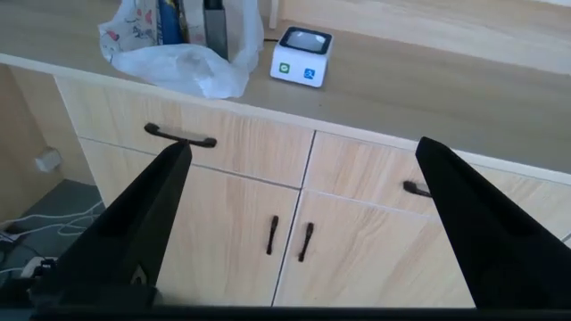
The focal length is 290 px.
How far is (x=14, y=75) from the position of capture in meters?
1.07

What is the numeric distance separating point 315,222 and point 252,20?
37.1 cm

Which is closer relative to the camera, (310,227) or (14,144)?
(310,227)

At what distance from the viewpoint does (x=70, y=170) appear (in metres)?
1.40

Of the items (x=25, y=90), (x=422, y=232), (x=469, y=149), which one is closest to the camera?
(x=469, y=149)

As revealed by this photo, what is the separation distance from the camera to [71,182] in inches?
55.69

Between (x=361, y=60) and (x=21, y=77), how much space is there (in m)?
1.23

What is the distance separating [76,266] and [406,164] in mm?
429

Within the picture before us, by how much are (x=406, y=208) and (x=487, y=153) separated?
5.72 inches

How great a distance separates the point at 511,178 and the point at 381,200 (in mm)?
183

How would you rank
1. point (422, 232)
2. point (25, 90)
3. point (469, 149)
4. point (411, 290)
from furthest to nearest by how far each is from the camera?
1. point (25, 90)
2. point (411, 290)
3. point (422, 232)
4. point (469, 149)

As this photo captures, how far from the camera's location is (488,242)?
0.08 meters

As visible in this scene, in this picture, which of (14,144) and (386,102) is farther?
(14,144)

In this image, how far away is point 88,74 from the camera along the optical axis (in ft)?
1.41

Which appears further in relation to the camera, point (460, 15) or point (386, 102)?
point (460, 15)

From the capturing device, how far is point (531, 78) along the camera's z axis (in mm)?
626

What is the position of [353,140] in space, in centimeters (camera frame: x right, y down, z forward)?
(9.9, -3.0, 41.9)

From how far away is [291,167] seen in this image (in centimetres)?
47.1

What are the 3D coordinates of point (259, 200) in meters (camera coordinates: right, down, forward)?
(-0.047, 0.071, 0.537)

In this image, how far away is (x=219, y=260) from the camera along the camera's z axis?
2.307ft

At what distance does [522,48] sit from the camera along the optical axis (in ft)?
2.38

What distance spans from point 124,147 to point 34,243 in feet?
3.56

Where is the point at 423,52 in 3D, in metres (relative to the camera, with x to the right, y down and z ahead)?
(0.313, -0.247, 0.656)
